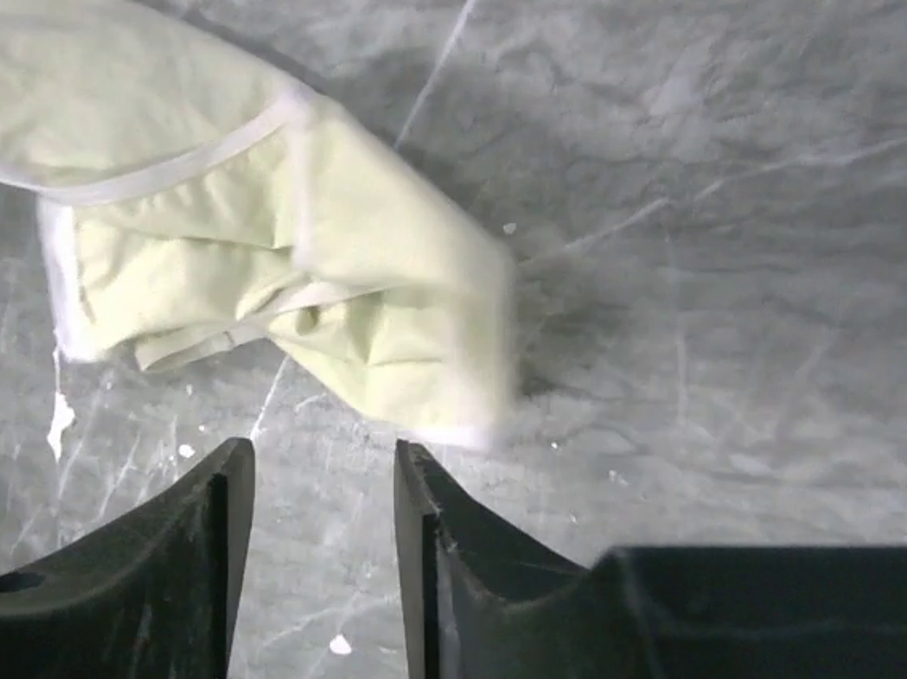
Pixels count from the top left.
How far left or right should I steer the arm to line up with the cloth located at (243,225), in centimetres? 3.2 to the left
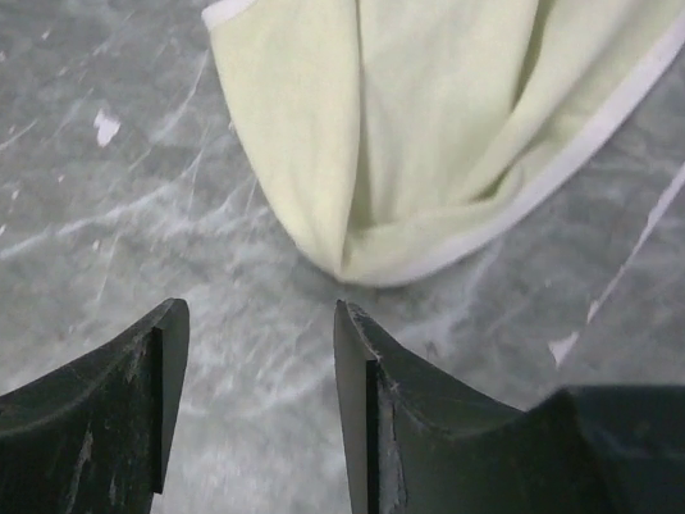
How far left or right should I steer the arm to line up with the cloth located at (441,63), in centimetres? 5.6 to the right
